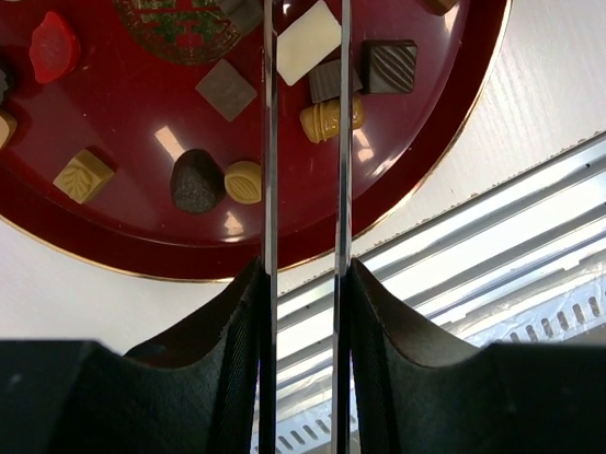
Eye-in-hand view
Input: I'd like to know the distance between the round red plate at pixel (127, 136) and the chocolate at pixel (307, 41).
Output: 110 millimetres
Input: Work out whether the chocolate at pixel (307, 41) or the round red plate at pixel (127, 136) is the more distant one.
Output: the round red plate
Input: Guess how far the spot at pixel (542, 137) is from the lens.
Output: 238 millimetres
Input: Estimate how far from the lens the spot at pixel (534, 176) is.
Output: 248 millimetres
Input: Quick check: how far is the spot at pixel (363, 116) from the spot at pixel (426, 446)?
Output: 187 millimetres
